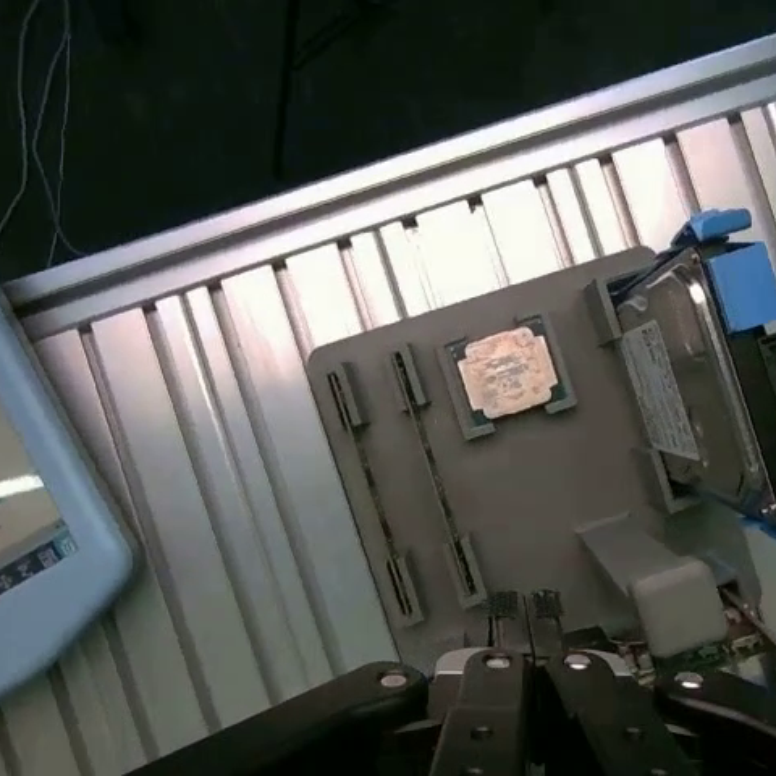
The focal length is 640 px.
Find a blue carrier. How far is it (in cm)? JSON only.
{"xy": [744, 277], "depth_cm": 21.0}
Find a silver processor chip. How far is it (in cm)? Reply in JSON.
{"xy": [508, 374], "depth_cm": 34.6}
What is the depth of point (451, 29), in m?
1.173
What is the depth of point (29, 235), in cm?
118.9
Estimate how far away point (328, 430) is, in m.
0.364
